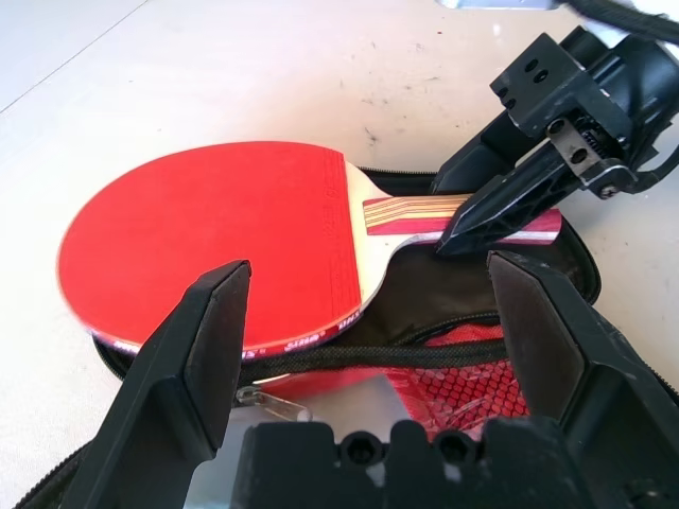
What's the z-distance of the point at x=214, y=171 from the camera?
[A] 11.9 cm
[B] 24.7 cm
B
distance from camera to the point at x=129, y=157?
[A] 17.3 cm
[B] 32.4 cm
B
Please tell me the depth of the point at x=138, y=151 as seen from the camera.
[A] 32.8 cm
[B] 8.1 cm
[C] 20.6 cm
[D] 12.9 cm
A
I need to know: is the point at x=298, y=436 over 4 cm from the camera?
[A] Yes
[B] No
A
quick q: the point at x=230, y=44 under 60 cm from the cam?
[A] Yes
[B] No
A
